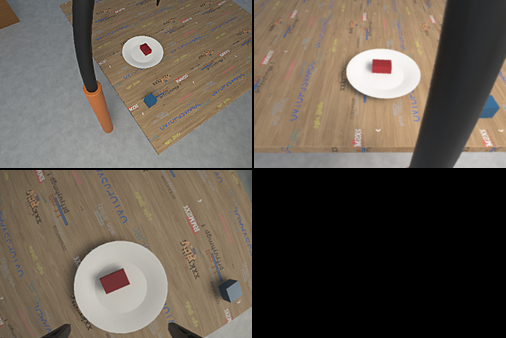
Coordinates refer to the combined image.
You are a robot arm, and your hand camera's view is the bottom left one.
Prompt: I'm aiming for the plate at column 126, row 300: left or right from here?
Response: right

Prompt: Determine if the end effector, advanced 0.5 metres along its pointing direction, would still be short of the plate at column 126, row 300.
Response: nope

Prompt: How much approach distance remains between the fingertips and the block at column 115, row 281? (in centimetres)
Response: 29.2 centimetres

